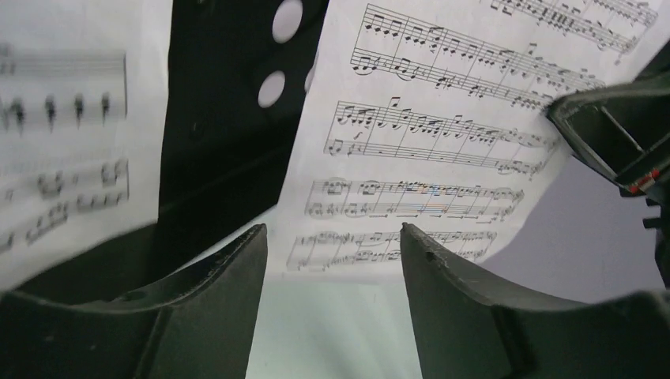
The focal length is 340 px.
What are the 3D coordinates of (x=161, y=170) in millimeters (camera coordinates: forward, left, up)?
(166, 88, 8)

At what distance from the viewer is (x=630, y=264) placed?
24.99 inches

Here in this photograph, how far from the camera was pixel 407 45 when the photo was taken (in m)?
0.165

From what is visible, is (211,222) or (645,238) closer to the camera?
(211,222)

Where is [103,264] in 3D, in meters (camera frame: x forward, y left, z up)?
(0.165, 0.116, -0.038)

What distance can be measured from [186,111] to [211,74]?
2.0 cm

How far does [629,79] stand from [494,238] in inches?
5.33

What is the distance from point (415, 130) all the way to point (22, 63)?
6.44 inches

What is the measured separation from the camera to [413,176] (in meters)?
0.210

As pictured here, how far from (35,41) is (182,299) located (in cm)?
7.9

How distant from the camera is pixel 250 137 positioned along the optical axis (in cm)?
21.2

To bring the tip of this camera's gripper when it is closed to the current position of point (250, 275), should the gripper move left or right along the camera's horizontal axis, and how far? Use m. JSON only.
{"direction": "left", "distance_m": 0.030}

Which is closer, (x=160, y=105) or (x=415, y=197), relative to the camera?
(x=160, y=105)

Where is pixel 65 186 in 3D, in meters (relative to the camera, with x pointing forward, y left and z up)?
(0.123, 0.101, 0.000)

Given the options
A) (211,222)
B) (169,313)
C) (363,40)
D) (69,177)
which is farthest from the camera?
(211,222)

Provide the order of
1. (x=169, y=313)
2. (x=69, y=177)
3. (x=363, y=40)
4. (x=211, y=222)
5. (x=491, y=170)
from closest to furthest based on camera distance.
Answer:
(x=169, y=313) → (x=69, y=177) → (x=363, y=40) → (x=211, y=222) → (x=491, y=170)

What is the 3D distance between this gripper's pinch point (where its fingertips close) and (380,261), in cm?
10.9

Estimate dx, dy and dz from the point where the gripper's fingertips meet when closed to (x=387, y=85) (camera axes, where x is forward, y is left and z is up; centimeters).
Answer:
(2.4, -2.6, 7.1)

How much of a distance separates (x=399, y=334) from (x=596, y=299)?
1.328 feet

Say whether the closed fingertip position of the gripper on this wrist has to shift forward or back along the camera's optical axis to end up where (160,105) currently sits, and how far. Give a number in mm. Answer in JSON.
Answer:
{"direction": "back", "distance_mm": 18}

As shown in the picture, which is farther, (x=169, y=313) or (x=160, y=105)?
(x=160, y=105)

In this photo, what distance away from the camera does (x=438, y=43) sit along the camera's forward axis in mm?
169

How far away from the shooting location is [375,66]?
0.166 meters

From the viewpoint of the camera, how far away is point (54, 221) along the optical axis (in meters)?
0.129

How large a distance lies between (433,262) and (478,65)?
0.128m

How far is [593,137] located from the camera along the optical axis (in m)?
0.214

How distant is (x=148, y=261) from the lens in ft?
0.580
